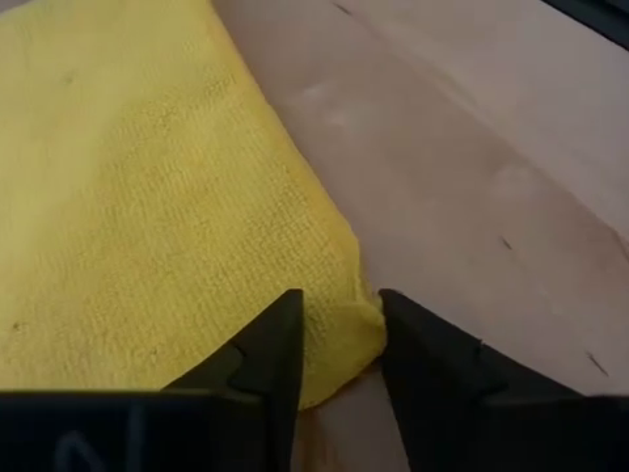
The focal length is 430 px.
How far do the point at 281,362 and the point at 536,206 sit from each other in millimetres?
77

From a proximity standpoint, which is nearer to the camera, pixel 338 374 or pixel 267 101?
pixel 338 374

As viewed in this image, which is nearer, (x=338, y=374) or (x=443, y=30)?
(x=338, y=374)

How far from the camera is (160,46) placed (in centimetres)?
14.6

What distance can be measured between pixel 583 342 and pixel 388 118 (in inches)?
2.95

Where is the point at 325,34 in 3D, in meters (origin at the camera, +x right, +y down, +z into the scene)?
(0.004, -0.068, 0.143)

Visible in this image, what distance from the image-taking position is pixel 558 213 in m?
0.105

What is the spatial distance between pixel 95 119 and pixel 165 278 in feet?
0.208

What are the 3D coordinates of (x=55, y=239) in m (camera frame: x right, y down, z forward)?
(-0.073, 0.001, 0.118)

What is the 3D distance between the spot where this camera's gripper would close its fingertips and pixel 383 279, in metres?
0.014

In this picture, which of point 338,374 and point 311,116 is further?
point 311,116

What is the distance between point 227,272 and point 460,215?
61 mm

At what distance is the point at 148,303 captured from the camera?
108 mm

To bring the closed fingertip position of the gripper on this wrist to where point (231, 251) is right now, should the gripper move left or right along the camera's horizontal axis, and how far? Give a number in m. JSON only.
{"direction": "left", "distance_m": 0.031}

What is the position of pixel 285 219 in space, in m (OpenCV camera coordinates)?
(-0.008, -0.004, 0.112)

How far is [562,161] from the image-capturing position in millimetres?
110

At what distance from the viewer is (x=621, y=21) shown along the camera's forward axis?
12.9 centimetres

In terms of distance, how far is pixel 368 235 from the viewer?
0.353ft

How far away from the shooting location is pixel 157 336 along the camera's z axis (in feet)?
0.339

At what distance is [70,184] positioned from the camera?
126 millimetres

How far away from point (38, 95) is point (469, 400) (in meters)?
0.161

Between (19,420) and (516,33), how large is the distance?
0.498 ft

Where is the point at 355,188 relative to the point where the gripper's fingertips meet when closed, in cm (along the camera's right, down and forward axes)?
(0.2, -3.3, 0.5)

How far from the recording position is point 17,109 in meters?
0.143

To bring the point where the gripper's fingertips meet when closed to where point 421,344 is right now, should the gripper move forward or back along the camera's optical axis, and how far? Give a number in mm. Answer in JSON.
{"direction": "back", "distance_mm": 33}
